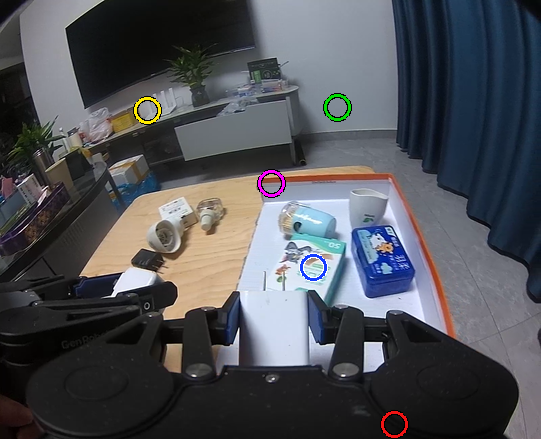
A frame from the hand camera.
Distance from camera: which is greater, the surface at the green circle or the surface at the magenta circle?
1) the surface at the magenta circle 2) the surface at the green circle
2
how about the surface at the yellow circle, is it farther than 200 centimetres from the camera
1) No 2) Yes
1
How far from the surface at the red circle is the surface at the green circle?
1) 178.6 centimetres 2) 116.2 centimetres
1
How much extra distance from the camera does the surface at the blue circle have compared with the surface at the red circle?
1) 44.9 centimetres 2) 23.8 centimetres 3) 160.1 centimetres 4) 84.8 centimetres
2
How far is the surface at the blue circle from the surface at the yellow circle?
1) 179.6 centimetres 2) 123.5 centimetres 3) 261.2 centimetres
1
